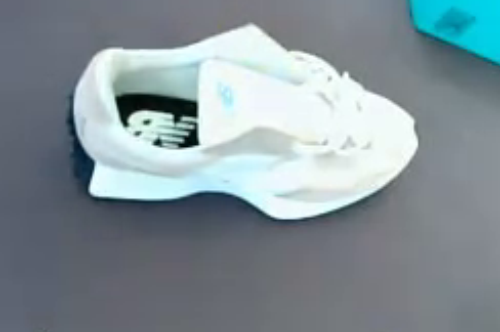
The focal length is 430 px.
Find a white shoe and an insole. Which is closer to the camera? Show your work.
White shoe: at (232, 113), depth ≈ 28.1 cm
Insole: at (162, 119), depth ≈ 32.9 cm
Depths: 28.1 < 32.9
Answer: white shoe
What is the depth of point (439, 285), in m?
0.370
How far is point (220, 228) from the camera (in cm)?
35.3
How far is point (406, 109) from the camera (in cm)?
42.4
